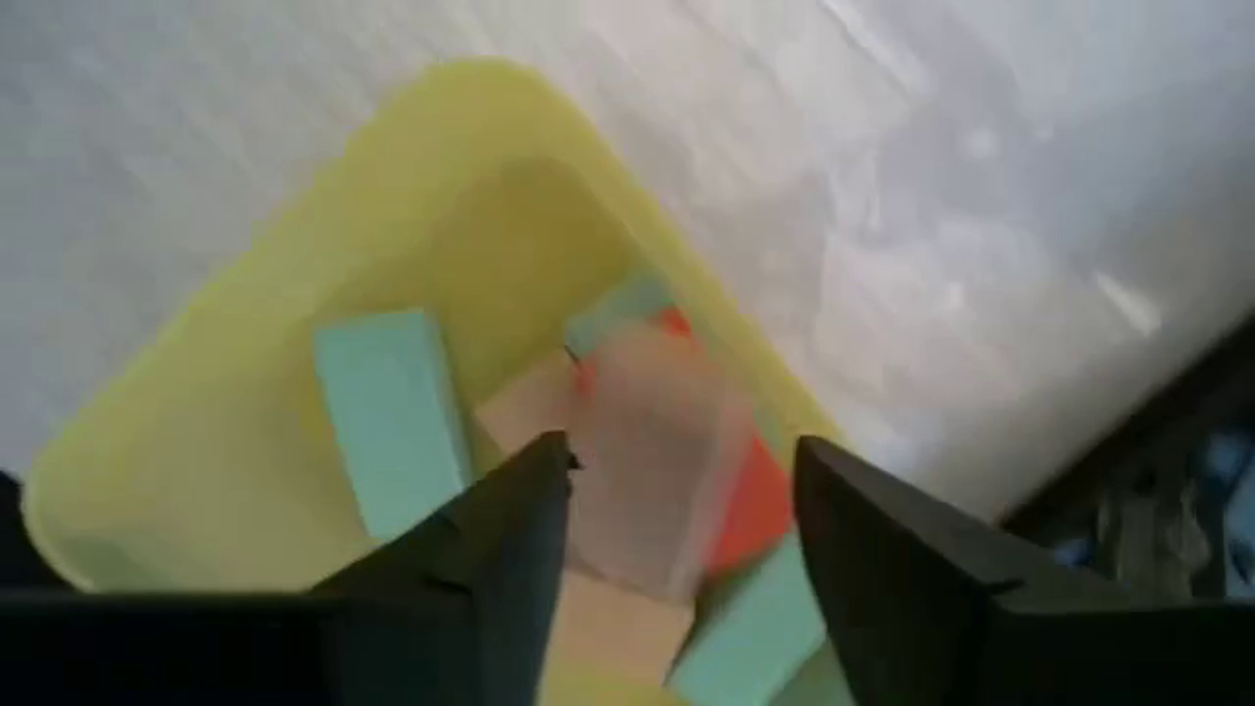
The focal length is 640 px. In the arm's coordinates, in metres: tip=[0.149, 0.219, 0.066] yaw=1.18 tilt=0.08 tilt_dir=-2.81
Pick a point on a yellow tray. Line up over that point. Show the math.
Yellow tray: pixel (477, 216)
Where the gripper would land: (679, 370)
Offset right in the picture ≈ -0.055 m
Offset up in the picture ≈ 0.034 m
Picture right, in the arm's axes = (cos(yaw), sin(yaw)) = (cos(1.18), sin(1.18)) = (0.381, 0.925)
Picture up, in the arm's axes = (-sin(yaw), cos(yaw)) = (-0.925, 0.381)
Move = offset right × picture right + offset up × picture up = -0.055 × (0.381, 0.925) + 0.034 × (-0.925, 0.381) = (-0.052, -0.038) m
Goal = tip + move = (0.149, 0.219) + (-0.052, -0.038) = (0.097, 0.181) m
Length of the move = √((-0.052)² + (-0.038)²) = 0.064 m
Lined up before the move (within 0.02 m)? 0.064 ≥ 0.02, so no
